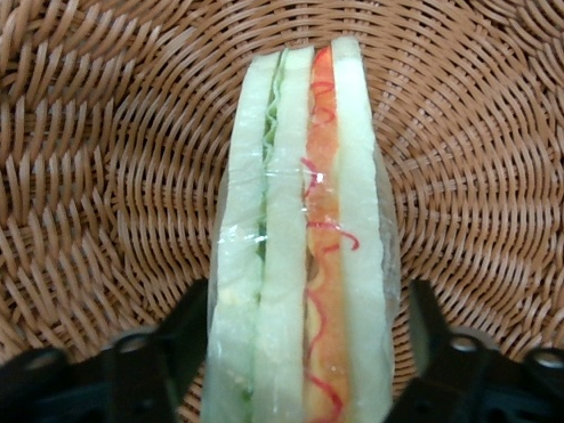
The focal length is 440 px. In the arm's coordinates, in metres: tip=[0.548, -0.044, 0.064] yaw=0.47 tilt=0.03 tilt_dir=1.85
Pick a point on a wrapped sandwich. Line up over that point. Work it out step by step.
Wrapped sandwich: pixel (306, 182)
Going straight down, the gripper lands at: (315, 296)
Offset right in the picture ≈ -0.001 m
Offset up in the picture ≈ 0.047 m
Picture right, in the arm's axes = (cos(yaw), sin(yaw)) = (cos(0.47), sin(0.47)) = (0.892, 0.453)
Picture up, in the arm's axes = (-sin(yaw), cos(yaw)) = (-0.453, 0.892)
Move = offset right × picture right + offset up × picture up = -0.001 × (0.892, 0.453) + 0.047 × (-0.453, 0.892) = (-0.022, 0.041) m
New position = tip + move = (0.548, -0.044) + (-0.022, 0.041) = (0.526, -0.003) m
Distance to move = √((-0.022)² + 0.041²) = 0.047 m
Already lined up (within 0.02 m)? 0.047 ≥ 0.02, so no
